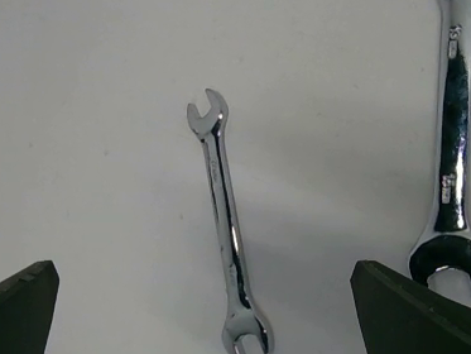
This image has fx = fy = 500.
Which way, right or left, should the view swing so the shot moves off the bigger wrench at (x=453, y=118) and onto the small wrench at (x=231, y=229)? Answer: left
Moving rightward in the image from the bigger wrench at (x=453, y=118), is the gripper heading away from or toward the small wrench at (x=231, y=229)? Answer: away from
